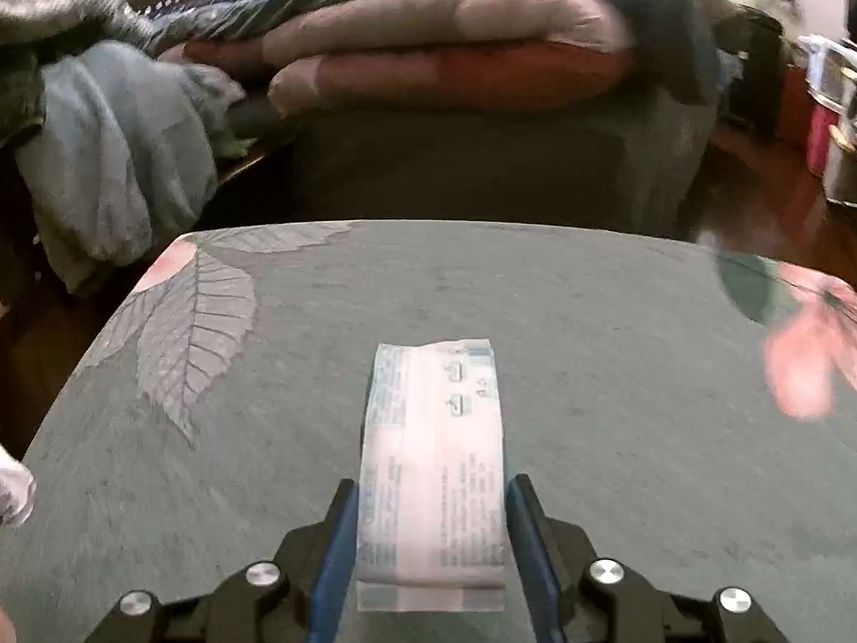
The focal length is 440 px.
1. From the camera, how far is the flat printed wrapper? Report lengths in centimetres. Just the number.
12.0
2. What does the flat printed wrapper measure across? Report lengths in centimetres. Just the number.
4.0
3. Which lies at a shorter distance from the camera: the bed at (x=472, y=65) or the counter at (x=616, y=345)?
counter
